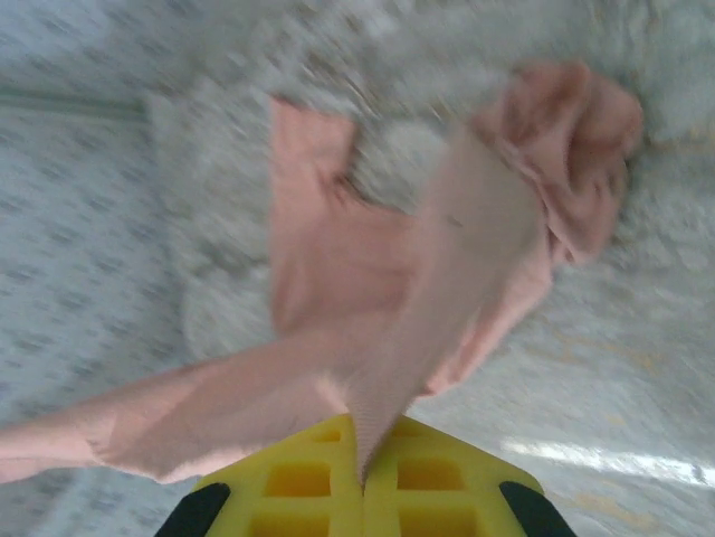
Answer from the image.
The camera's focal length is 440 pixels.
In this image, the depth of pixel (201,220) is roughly 71.2 cm.
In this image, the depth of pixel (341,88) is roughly 44.9 cm.
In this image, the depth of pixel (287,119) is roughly 51.7 cm.
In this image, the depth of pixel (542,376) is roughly 32.9 cm.
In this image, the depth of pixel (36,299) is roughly 71.4 cm.
